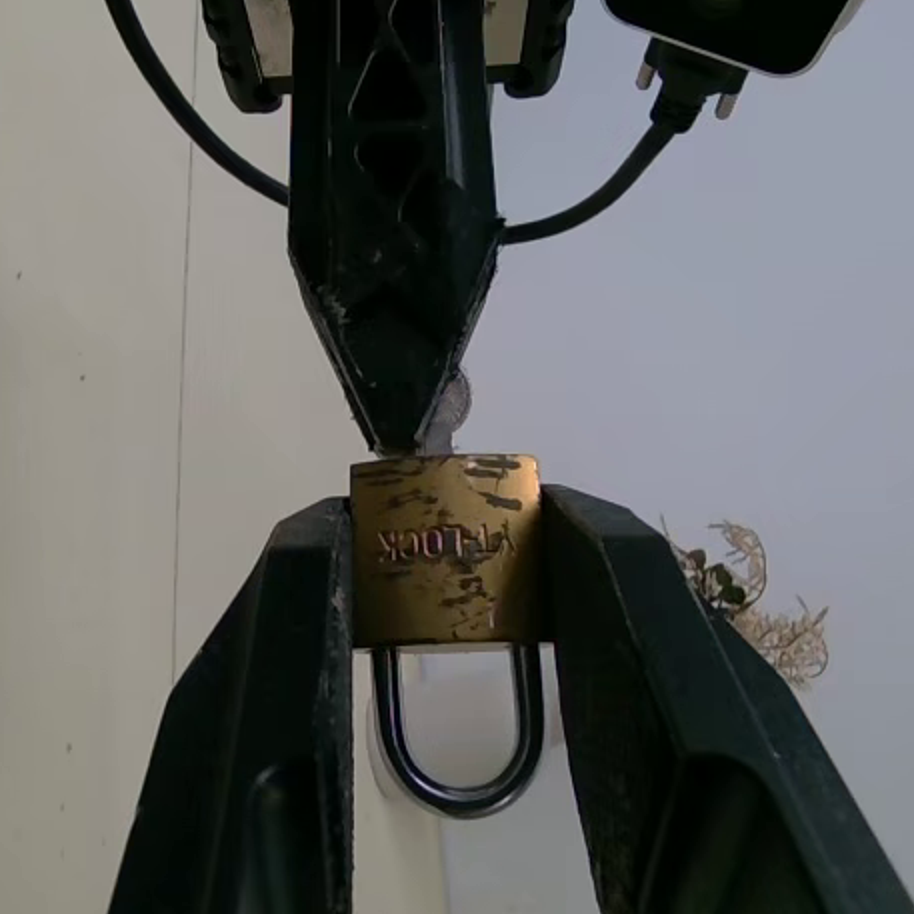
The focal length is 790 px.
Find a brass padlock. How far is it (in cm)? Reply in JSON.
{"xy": [443, 549], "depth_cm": 9.4}
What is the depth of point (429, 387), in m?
0.105
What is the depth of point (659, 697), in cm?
6.2
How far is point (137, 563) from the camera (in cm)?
29.9
